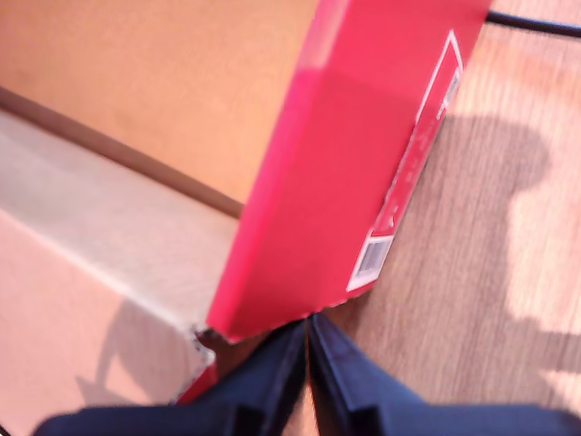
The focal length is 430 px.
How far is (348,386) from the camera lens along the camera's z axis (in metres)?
0.084

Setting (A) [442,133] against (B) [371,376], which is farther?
(A) [442,133]

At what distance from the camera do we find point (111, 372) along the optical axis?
0.100 meters

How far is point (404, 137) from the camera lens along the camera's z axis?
13.5 centimetres

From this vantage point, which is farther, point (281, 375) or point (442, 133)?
point (442, 133)

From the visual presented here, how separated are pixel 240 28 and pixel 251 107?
0.040m

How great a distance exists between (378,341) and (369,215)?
0.076 metres

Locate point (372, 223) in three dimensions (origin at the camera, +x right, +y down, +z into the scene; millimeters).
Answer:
(26, 2, 140)

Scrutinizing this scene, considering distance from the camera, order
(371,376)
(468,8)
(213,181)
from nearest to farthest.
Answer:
1. (371,376)
2. (468,8)
3. (213,181)

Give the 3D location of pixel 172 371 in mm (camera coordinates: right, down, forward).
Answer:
(-24, 32, 89)

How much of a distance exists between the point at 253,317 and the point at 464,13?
4.81 inches

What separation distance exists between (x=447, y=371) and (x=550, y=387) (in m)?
0.036

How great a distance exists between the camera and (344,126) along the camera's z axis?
95 millimetres

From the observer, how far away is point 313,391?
11.5 cm

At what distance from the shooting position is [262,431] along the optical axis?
71 mm

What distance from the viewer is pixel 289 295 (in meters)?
0.104

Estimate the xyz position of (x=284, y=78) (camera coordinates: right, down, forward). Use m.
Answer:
(-0.003, -0.065, 0.203)

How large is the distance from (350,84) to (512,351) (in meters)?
0.129

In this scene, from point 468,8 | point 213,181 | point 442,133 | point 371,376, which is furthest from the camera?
point 213,181

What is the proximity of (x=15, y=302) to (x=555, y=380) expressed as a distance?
17.9 centimetres

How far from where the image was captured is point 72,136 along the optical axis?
26.6cm

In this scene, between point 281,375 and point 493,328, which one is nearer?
point 281,375

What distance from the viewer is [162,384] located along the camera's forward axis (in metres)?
0.091
